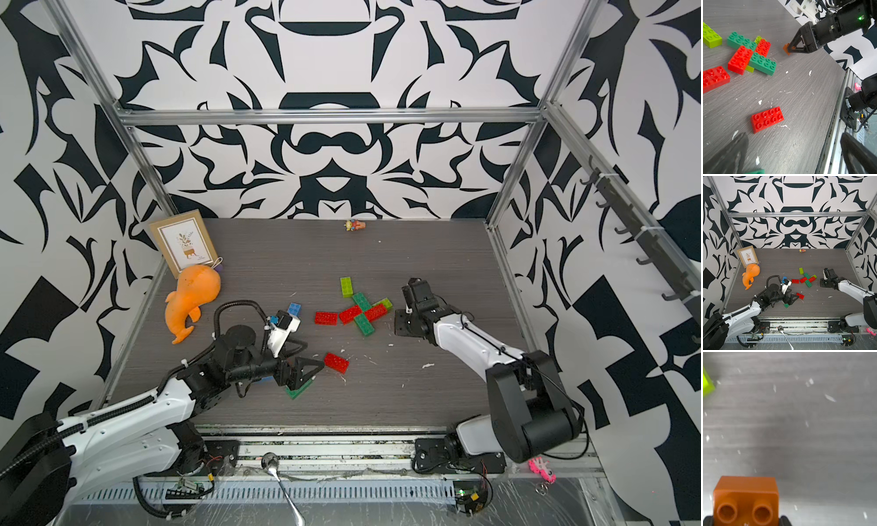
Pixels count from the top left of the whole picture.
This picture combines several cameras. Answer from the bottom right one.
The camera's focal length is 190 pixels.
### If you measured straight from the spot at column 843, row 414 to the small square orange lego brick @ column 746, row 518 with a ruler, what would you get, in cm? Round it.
10 cm

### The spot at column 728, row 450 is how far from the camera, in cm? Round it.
14 cm

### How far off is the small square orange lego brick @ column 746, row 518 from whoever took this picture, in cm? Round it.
8 cm

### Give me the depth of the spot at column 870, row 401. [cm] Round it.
15 cm

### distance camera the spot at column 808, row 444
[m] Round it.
0.14 m

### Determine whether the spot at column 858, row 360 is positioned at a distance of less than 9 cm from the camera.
no

